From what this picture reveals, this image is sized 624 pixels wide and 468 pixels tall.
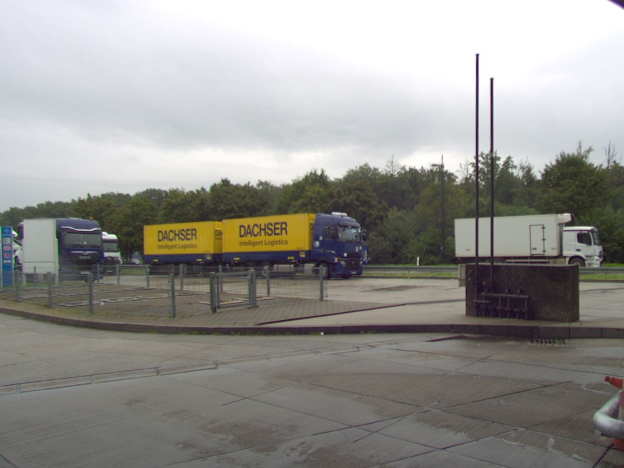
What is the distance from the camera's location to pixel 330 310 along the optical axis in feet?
40.8

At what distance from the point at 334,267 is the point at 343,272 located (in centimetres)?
65

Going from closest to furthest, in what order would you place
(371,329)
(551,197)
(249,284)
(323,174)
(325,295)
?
(371,329) → (249,284) → (325,295) → (551,197) → (323,174)

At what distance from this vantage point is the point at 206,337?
31.9 ft

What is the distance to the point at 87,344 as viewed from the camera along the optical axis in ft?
31.0

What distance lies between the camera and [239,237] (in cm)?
3566

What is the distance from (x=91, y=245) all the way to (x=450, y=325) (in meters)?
26.9

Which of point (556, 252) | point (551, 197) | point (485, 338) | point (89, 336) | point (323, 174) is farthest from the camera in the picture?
point (323, 174)

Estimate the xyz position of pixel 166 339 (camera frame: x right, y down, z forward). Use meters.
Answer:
(-2.64, 1.89, 9.76)

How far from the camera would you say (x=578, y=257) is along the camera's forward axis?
3374cm

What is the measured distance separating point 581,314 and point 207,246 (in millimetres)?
30867

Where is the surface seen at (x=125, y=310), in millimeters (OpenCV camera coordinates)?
(-4610, 1861, 13339)

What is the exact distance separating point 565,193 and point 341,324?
37.5 metres

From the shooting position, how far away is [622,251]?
39.3 metres

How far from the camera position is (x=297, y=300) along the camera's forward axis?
14920 mm

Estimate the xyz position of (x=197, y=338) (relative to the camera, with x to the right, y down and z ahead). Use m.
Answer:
(-2.12, 1.89, 9.84)

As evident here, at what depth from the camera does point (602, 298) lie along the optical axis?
15609mm

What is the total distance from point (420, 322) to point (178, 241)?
105 ft

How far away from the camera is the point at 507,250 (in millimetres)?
35860

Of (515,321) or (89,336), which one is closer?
(515,321)

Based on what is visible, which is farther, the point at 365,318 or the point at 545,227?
the point at 545,227

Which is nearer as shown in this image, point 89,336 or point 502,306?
point 502,306

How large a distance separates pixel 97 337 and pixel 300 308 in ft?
15.2
